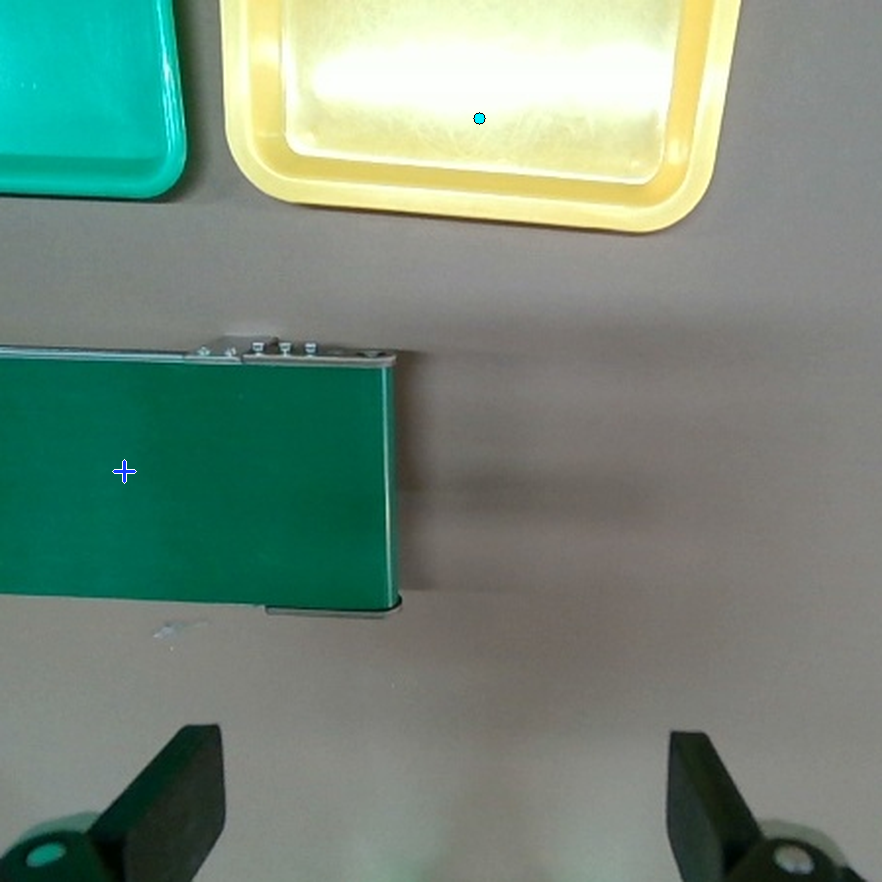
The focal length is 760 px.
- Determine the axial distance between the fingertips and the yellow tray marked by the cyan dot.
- around 11.5 inches
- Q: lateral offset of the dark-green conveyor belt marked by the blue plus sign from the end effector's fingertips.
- left 8.1 inches
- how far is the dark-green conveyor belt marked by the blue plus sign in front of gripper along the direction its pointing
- around 11.0 inches
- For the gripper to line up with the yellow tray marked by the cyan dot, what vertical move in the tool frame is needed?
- up 9.0 inches
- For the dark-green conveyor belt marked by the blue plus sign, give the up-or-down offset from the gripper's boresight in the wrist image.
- up 1.1 inches
